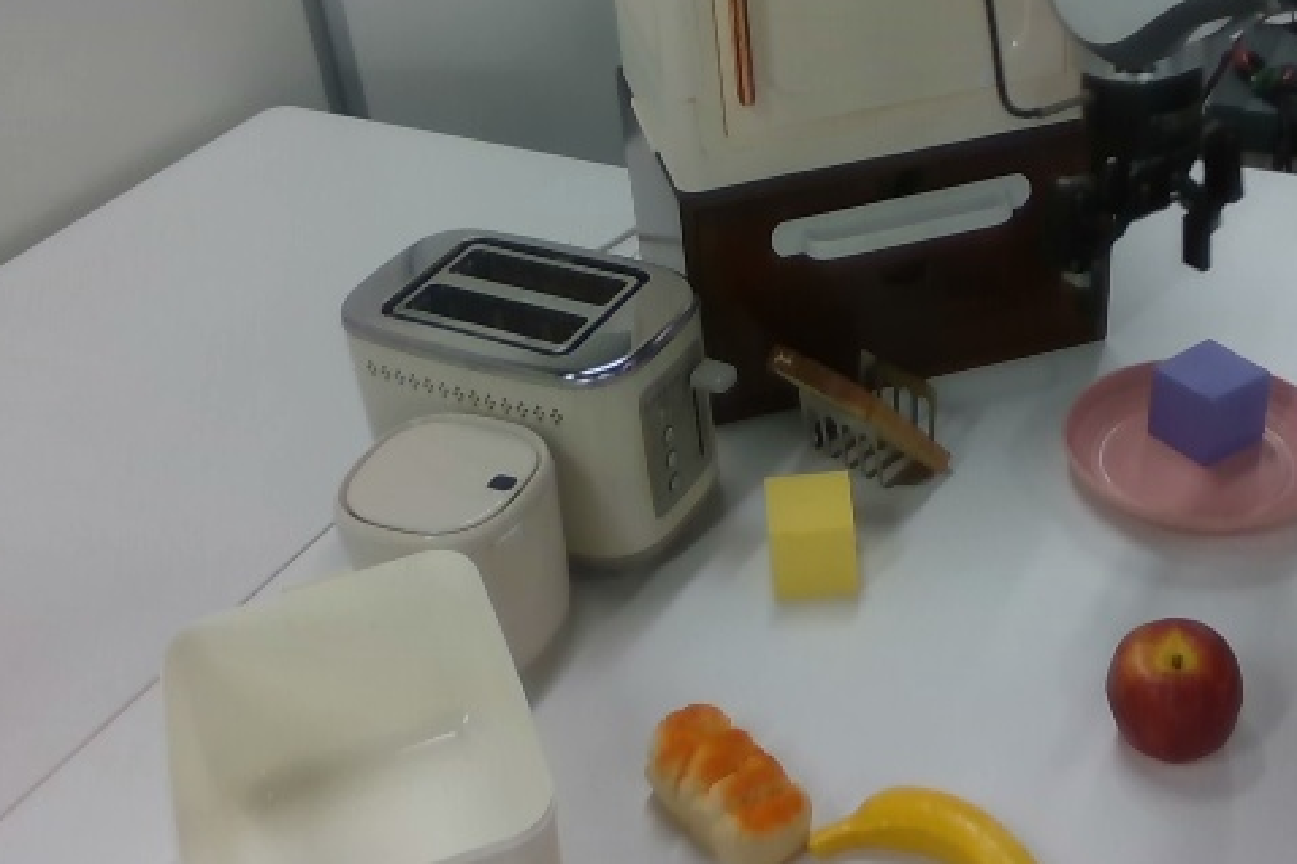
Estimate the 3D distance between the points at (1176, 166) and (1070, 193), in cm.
8.0
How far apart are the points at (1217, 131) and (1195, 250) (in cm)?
8.7
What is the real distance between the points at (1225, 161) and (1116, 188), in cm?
9.1
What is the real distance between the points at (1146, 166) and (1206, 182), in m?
0.082
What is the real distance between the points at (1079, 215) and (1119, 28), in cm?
20.4
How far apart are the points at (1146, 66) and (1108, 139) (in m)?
0.059
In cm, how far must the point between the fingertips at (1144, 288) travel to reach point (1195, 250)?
4.6
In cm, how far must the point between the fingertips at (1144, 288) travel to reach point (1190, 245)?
4.6
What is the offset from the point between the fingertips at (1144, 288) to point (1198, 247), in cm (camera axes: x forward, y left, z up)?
0.4, -3.8, 2.8
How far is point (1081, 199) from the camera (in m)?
1.034
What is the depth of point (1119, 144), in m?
1.026
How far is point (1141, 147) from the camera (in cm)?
102.1
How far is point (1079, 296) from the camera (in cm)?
108.7
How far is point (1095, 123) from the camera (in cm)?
103.2
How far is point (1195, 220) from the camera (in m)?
1.110
